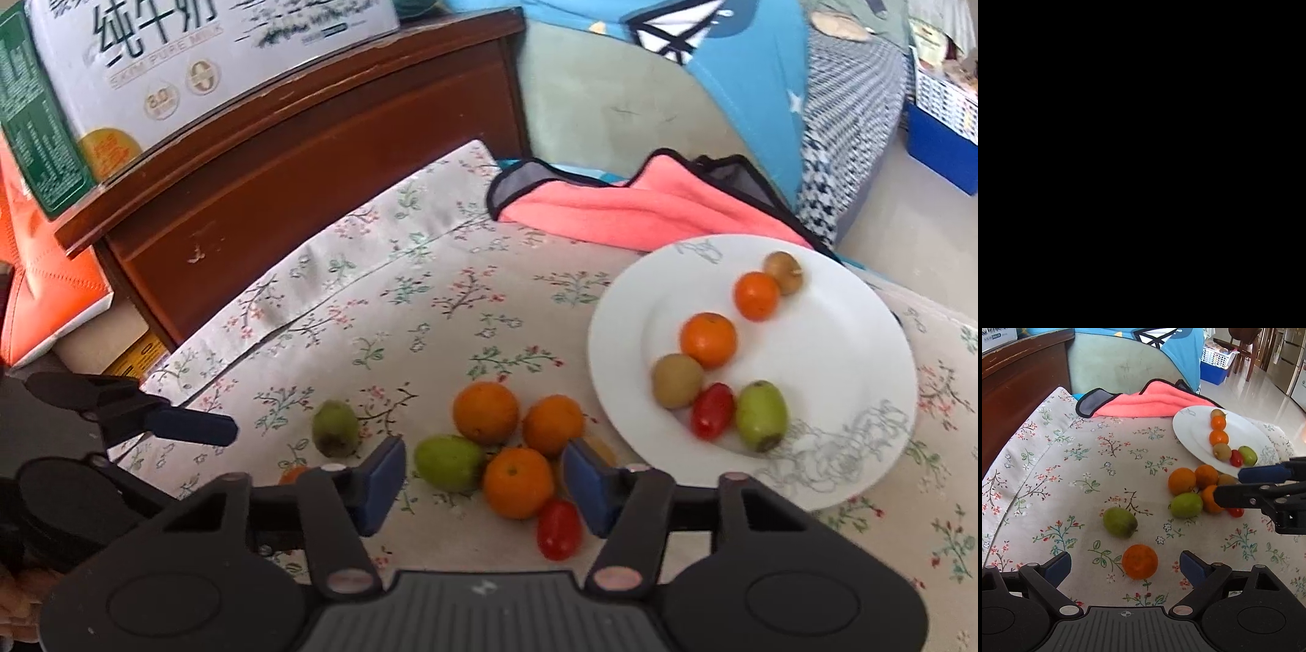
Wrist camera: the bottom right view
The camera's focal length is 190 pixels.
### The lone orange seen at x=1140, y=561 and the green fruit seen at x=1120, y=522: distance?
Somewhere around 1.7 inches.

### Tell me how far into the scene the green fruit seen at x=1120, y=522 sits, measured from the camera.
The green fruit seen at x=1120, y=522 sits about 7.2 inches away.

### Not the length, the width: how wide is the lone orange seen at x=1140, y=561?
I'd say 1.3 inches.

